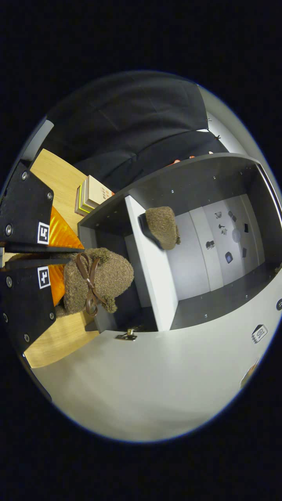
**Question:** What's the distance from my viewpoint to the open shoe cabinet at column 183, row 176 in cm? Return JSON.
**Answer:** {"estimate_cm": 23}

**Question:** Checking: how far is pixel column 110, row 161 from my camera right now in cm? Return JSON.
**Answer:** {"estimate_cm": 75}

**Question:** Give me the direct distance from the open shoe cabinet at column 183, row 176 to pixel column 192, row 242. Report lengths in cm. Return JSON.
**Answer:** {"estimate_cm": 29}

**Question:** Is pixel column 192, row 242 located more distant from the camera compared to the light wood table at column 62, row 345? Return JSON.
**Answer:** {"estimate": true}

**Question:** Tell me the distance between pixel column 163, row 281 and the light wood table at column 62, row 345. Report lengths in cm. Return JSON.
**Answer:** {"estimate_cm": 36}

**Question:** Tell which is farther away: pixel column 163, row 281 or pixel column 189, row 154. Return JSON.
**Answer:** {"estimate": "pixel column 189, row 154"}

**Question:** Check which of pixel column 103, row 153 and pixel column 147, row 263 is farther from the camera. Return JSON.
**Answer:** {"estimate": "pixel column 103, row 153"}

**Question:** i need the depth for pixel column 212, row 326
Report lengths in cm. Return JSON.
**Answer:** {"estimate_cm": 16}

